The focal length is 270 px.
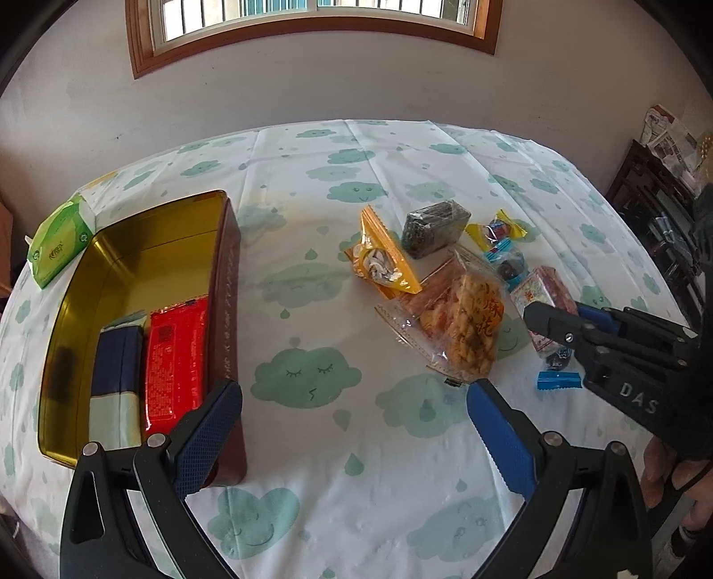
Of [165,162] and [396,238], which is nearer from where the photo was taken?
[396,238]

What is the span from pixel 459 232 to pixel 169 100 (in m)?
1.267

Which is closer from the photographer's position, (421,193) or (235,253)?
(235,253)

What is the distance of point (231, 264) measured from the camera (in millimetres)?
203

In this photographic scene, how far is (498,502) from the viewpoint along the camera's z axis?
126 mm

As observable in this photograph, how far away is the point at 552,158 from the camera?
46.0 cm

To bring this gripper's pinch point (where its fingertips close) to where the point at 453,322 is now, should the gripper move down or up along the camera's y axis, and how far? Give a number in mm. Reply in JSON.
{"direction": "up", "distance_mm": 22}

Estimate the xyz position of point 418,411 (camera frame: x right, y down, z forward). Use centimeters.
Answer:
(4.1, 7.0, 16.5)

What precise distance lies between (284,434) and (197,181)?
0.359 meters

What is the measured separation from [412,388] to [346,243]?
0.142 m

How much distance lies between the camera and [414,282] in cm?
17.5

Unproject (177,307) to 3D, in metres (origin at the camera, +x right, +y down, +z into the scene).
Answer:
(-0.143, 0.004, 0.189)

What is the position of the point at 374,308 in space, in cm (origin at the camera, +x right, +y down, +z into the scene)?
(1.5, 0.4, 20.9)

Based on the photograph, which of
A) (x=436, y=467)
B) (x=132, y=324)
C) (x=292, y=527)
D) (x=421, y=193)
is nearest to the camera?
(x=292, y=527)

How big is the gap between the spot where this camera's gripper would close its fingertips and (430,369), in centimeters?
7.4

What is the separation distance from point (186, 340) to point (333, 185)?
0.235 m

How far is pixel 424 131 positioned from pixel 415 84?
2.438 ft

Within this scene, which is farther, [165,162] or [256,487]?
[165,162]

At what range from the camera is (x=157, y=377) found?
152 millimetres

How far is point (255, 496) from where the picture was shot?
0.128 meters

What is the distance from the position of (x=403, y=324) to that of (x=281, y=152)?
332 millimetres

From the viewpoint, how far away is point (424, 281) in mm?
199

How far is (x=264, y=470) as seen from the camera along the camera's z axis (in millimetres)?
139

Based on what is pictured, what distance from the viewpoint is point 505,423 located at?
0.243 feet

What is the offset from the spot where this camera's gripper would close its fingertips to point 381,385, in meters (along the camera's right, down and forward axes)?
(0.018, 0.020, 0.045)

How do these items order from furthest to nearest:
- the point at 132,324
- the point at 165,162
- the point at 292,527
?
the point at 165,162, the point at 132,324, the point at 292,527

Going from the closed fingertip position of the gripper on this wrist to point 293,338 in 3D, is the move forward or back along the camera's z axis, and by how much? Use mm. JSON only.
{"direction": "forward", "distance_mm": 62}
